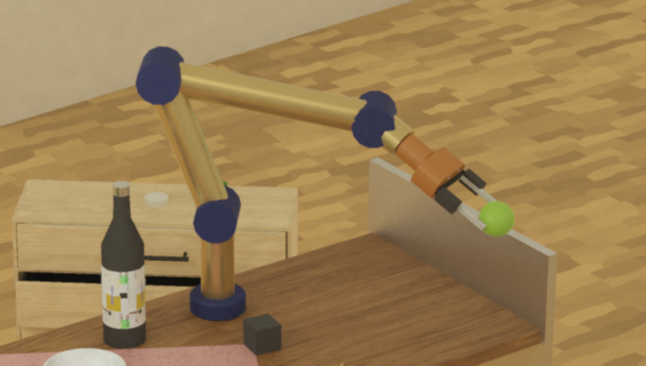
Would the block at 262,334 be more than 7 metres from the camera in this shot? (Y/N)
N

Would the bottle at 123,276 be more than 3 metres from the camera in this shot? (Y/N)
Y

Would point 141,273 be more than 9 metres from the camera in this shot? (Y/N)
N

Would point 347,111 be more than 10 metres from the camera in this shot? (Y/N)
N

